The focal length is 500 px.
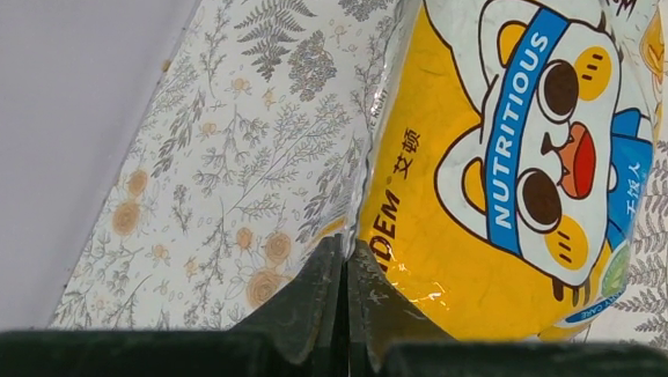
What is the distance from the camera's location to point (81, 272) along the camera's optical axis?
0.567 meters

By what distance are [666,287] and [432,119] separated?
0.864 feet

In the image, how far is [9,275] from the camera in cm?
53.5

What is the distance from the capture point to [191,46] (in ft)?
1.891

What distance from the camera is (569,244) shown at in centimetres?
19.6

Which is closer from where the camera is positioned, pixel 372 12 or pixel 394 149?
pixel 394 149

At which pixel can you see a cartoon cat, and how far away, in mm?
[506,137], 183 mm

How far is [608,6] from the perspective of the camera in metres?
0.217

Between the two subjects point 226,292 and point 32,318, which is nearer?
point 226,292

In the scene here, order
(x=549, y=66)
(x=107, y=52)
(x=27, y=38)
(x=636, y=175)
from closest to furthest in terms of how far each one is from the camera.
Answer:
1. (x=549, y=66)
2. (x=636, y=175)
3. (x=27, y=38)
4. (x=107, y=52)

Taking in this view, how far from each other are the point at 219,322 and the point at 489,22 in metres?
0.384

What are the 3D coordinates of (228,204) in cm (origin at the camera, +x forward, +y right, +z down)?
(50.0, -10.4, 1.6)

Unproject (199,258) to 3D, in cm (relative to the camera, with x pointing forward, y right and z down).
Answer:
(50.0, -13.3, 7.0)

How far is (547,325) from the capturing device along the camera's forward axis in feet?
0.602

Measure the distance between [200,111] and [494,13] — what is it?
417 millimetres

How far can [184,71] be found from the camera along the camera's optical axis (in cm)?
57.2

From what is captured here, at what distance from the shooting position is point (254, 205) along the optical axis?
0.487 metres

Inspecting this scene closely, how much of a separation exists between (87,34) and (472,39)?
1.538ft
